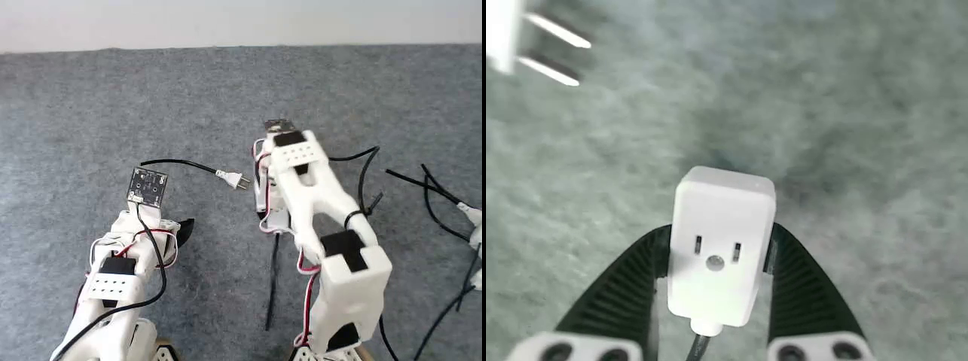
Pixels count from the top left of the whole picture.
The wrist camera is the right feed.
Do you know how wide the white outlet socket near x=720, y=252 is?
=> 1.2in or so.
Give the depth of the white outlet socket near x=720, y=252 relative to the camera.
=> Roughly 4.3in from the viewpoint.
